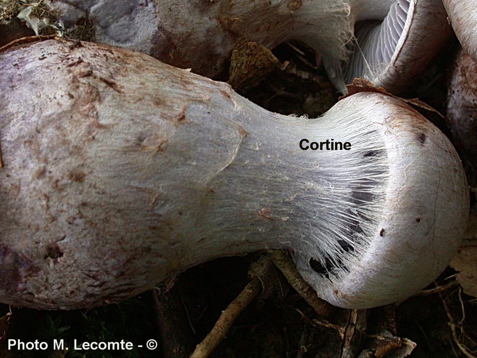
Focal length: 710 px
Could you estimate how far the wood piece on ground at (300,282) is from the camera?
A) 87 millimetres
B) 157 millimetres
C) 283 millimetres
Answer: B
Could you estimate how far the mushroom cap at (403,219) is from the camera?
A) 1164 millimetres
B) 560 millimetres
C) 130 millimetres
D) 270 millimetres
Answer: C
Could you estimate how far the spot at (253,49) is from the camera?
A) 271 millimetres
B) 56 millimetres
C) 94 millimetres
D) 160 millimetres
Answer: D
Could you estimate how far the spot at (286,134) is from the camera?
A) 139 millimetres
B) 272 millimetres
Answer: A
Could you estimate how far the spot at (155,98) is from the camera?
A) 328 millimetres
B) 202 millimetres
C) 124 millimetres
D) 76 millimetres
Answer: C
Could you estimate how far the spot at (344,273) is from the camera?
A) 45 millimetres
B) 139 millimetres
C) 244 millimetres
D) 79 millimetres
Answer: B
